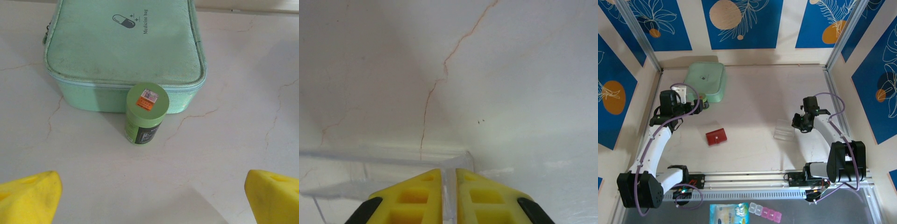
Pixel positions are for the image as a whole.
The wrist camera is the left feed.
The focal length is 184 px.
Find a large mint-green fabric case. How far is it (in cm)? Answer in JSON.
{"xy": [126, 51], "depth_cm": 25.0}
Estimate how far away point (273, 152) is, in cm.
31.9
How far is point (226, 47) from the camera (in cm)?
41.7
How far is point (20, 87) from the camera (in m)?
0.303
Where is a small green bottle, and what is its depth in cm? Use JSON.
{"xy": [146, 113], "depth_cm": 19.9}
